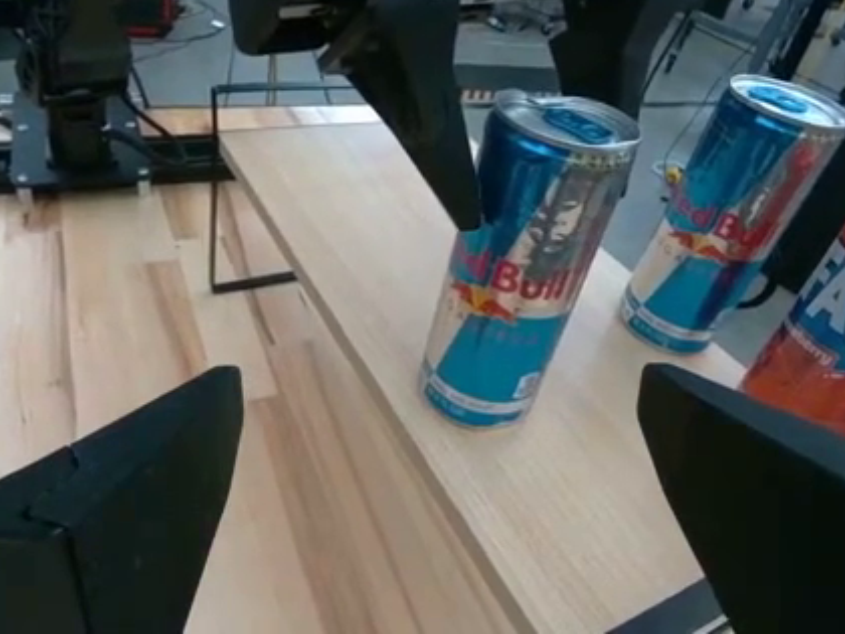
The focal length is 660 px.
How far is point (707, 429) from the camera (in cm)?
8.8
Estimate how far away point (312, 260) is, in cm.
36.5
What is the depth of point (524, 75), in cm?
355.8
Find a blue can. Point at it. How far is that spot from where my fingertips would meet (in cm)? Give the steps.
Where the fingertips would meet: pixel (450, 387), depth: about 10.9 cm
Blue can: pixel (524, 260), depth: about 23.1 cm
Forward = object depth - fingertip depth = 23.1 - 10.9 = 12.2 cm
Right of the fingertips: about 3.8 cm
Down from the fingertips: about -2.4 cm
Total distance = sqrt(forward^2 + right^2 + down^2) = sqrt(12.2^2 + 3.8^2 + (-2.4)^2) = 13.0 cm
